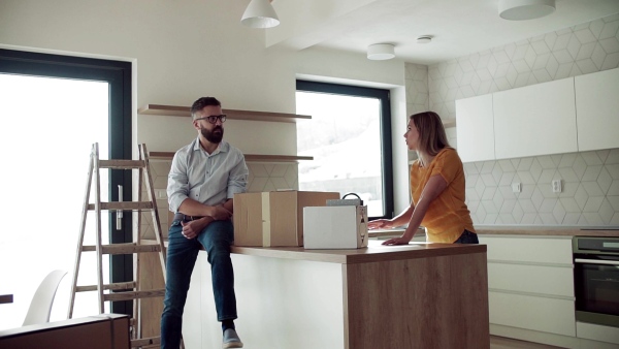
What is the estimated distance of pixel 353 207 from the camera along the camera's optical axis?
2.65 meters

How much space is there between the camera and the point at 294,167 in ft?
17.5

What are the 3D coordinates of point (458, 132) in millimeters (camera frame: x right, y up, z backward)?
(1300, 364, -5598)

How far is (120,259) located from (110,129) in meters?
0.93

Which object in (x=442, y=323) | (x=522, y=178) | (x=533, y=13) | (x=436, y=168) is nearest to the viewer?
(x=442, y=323)

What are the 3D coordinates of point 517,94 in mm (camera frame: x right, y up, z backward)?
(1653, 636, -5102)

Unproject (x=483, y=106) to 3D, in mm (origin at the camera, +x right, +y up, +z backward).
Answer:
(1454, 565, -5367)

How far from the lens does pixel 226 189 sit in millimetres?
3412

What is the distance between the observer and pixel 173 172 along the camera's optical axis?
3400 mm

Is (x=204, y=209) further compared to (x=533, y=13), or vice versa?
(x=533, y=13)

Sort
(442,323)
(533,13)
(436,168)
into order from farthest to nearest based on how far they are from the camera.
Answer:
(533,13)
(436,168)
(442,323)

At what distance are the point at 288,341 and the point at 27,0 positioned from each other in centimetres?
289

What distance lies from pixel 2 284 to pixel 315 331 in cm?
255

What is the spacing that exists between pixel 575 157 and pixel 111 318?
4.40m

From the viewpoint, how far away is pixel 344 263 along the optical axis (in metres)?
2.32

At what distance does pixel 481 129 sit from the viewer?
539 centimetres

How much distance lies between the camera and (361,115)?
20.3 feet

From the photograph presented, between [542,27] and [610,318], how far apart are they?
7.55ft

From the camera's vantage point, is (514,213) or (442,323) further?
(514,213)

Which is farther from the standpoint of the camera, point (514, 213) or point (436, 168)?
point (514, 213)

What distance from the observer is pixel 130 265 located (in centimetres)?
460

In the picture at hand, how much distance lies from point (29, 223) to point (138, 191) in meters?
0.73

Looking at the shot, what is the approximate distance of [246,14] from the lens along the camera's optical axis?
407cm
